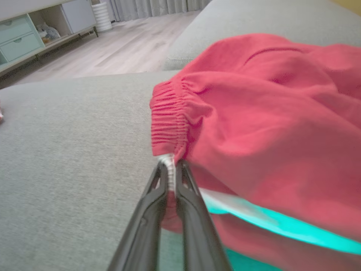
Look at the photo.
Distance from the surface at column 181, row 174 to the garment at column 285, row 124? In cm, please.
approx 5 centimetres
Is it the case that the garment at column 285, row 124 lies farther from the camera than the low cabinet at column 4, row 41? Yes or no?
No
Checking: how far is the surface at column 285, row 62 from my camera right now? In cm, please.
Maybe 11 centimetres.
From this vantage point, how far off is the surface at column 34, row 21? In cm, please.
201 centimetres, roughly.
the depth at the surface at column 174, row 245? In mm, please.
It's about 100 millimetres away.
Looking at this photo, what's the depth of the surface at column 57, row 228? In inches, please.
The depth is 5 inches.
